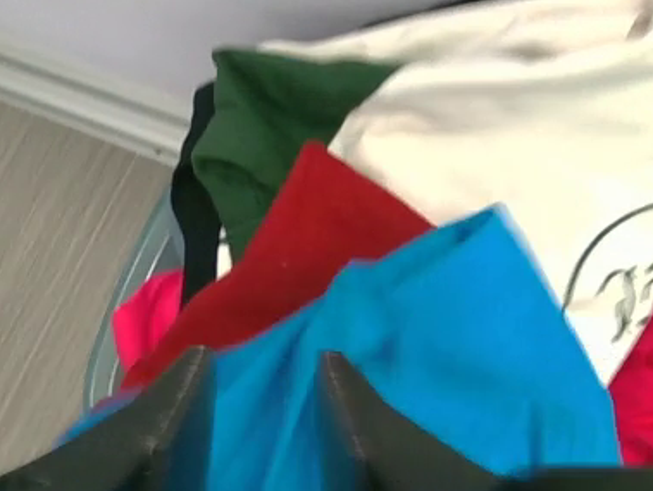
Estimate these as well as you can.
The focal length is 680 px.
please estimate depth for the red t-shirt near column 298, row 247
Close to 29.1 cm.
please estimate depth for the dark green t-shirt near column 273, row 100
Close to 33.8 cm.
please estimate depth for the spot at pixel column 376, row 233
Close to 29.5 cm.
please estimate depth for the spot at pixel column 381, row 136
Close to 31.0 cm.
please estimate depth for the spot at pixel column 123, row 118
Close to 51.6 cm.
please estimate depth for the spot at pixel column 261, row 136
Close to 32.6 cm.
